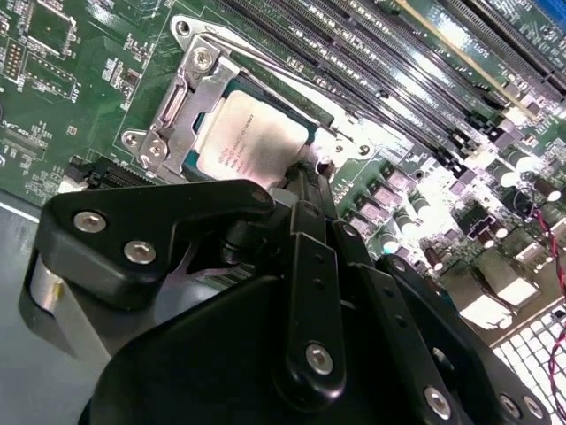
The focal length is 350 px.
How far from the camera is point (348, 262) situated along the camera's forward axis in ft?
0.356

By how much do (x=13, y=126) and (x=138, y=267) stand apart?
0.469ft

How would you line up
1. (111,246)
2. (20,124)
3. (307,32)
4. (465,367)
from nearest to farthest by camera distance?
(111,246) < (465,367) < (307,32) < (20,124)

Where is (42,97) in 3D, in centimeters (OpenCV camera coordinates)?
(-10.8, -5.0, 15.5)

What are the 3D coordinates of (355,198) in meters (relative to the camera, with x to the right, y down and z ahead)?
(0.038, -0.006, 0.182)

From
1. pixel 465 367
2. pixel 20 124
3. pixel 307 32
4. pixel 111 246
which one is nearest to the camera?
pixel 111 246

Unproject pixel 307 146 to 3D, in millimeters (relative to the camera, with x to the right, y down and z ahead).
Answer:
(11, -28, 157)

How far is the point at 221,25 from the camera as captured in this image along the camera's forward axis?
0.139m

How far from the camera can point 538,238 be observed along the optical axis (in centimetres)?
18.0

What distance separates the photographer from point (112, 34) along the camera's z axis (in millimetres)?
142

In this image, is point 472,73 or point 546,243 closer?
point 472,73

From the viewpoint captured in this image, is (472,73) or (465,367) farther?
(472,73)

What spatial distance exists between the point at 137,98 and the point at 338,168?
0.097 m

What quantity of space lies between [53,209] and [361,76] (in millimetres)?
125

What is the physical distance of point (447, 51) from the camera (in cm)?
14.3

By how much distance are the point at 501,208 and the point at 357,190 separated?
0.078 m

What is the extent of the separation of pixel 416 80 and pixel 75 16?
0.142 metres

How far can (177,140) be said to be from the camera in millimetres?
159

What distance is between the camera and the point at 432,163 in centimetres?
17.2

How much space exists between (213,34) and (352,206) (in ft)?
0.343

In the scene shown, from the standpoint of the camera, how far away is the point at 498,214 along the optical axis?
0.185 m

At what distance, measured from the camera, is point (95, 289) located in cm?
7.0

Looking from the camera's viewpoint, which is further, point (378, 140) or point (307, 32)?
point (378, 140)
